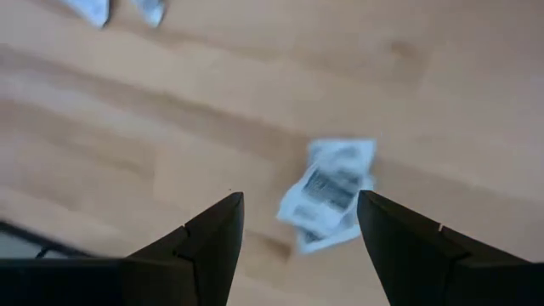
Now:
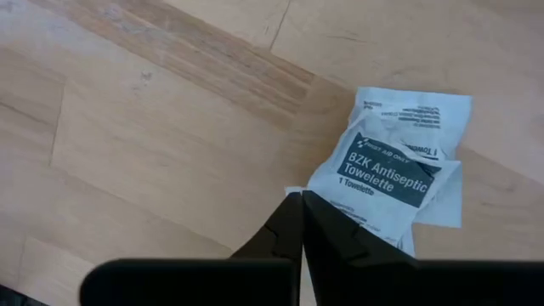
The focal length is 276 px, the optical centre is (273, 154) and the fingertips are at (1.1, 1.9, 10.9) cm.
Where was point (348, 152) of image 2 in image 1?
[310, 179]
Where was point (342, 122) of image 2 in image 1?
[303, 154]
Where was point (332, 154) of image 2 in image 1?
[301, 179]
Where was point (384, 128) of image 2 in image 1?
[329, 164]
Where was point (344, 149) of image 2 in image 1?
[308, 177]
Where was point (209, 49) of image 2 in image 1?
[229, 124]
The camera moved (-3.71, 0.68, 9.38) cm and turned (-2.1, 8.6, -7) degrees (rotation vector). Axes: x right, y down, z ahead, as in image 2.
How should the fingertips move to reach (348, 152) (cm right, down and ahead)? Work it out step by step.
In image 1: (310, 179)
Lens distortion: small
Without the rotation = (310, 179) rotated by (2.1, -8.6, 7) degrees = (266, 170)
Parallax in x = 266 - 348 = -82 px
Pixels from centre = 266 - 273 = -7 px
Depth = (focal length × move right - pixels from centre × move ahead) / parallax = (276 × (-3.71) - (-7) × 9.38) / (-82) = (-1023.96 - (-65.66)) / (-82) = -958.3 / (-82) = 11.7 cm
Right of the camera = (x - centre x) × depth / focal length = (348 - 273) × 11.7 / 276 = 3.2 cm
Down from the camera = (y - centre y) × depth / focal length = (152 - 154) × 11.7 / 276 = -0.1 cm
Offset = (right, down, depth) - fingertips = (3.2, -0.1, 11.7) - (1.1, 1.9, 10.9) = (2.1, -2.0, 0.8) cm
Between the fingers? maybe
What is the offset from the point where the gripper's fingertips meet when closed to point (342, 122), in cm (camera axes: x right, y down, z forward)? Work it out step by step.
In image 1: (303, 154)
Lens distortion: small
Without the rotation = (303, 154) rotated by (2.1, -8.6, 7) degrees = (262, 145)
Parallax in x = 262 - 342 = -80 px
Pixels from centre = 262 - 273 = -11 px
Depth = (focal length × move right - pixels from centre × move ahead) / parallax = (276 × (-3.71) - (-11) × 9.38) / (-80) = (-1023.96 - (-103.18)) / (-80) = -920.78 / (-80) = 11.5 cm
Right of the camera = (x - centre x) × depth / focal length = (342 - 273) × 11.5 / 276 = 2.9 cm
Down from the camera = (y - centre y) × depth / focal length = (122 - 154) × 11.5 / 276 = -1.3 cm
Offset = (right, down, depth) - fingertips = (2.9, -1.3, 11.5) - (1.1, 1.9, 10.9) = (1.8, -3.2, 0.6) cm
Between the fingers? no
